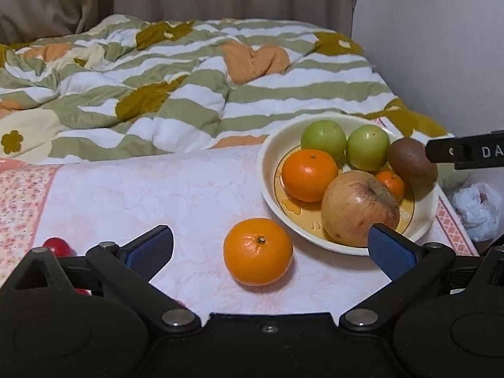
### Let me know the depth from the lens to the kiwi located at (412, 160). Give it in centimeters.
30.6

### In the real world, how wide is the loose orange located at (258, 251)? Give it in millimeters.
57

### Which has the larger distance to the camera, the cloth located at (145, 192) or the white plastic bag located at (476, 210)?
white plastic bag

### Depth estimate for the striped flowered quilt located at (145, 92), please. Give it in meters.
0.742

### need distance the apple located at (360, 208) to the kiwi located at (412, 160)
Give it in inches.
4.2

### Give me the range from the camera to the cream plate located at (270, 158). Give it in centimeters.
34.4

